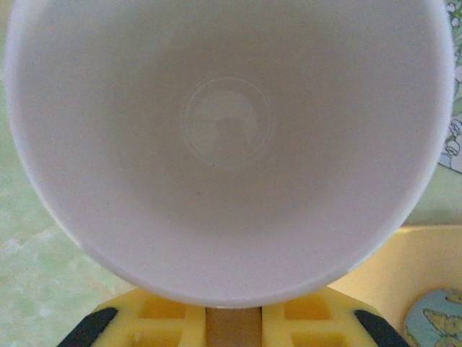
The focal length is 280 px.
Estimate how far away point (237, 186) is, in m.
0.116
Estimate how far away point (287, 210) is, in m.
0.083
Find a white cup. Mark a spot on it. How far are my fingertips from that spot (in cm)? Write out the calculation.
Where the fingertips would meet: pixel (234, 262), depth ≈ 9.5 cm
White cup: pixel (229, 151), depth ≈ 15.1 cm
Forward = object depth − fingertip depth = 15.1 − 9.5 = 5.6 cm
Right of the fingertips ≈ -0.2 cm
Down from the fingertips ≈ -4.1 cm
Total distance = √(forward² + right² + down²) = √(5.6² + (-0.2)² + (-4.1)²) = 6.9 cm
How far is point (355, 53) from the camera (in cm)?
7.3
